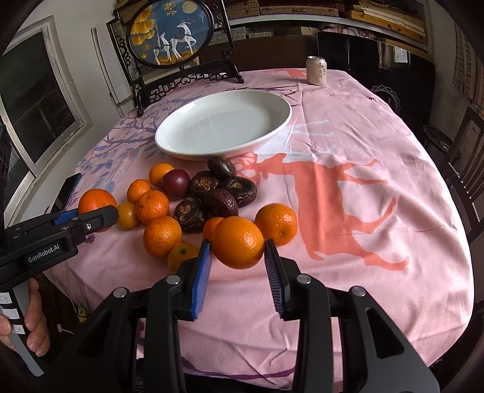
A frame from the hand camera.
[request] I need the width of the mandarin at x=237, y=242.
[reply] 3.4 centimeters.
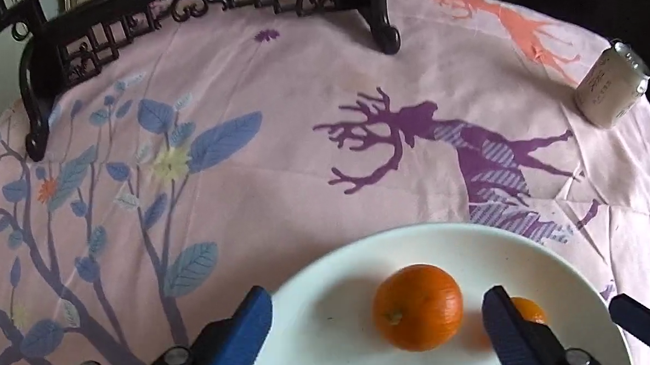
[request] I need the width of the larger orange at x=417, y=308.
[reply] 4.6 centimeters.
